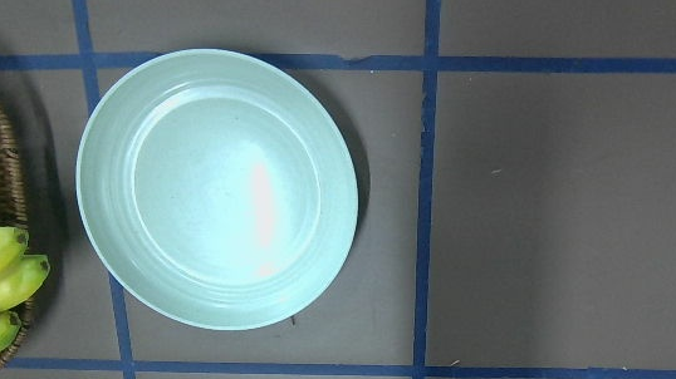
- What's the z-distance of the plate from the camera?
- 42.6 cm
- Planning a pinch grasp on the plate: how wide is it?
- 19.5 cm
